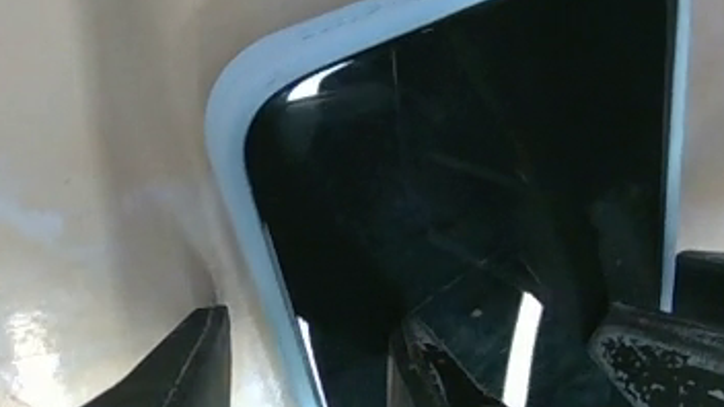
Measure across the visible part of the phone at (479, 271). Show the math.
Physical size ≈ 7.4 cm
Endpoints: (278, 345), (674, 200)
Size in the image = √((674 − 278)² + (345 − 200)²) = 422 px
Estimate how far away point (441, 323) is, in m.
0.15
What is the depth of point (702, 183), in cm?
17.4
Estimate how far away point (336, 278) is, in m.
0.14
